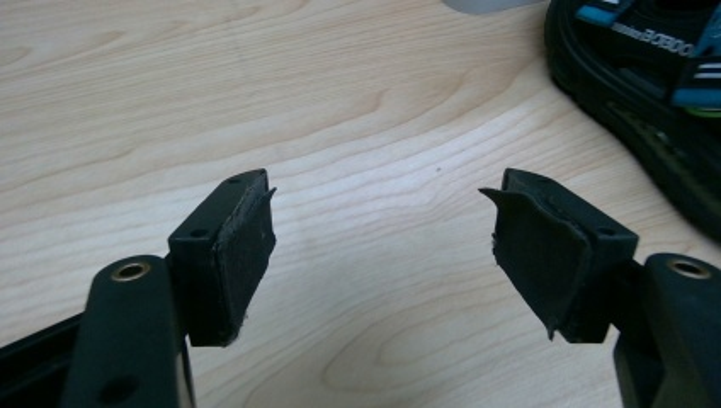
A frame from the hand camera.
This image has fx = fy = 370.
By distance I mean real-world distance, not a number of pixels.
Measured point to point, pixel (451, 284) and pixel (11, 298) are 174 mm apart.
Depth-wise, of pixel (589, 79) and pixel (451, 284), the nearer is pixel (451, 284).
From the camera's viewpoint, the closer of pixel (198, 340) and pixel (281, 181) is pixel (198, 340).
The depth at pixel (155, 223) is 162 mm.
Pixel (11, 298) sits 143 mm from the camera.
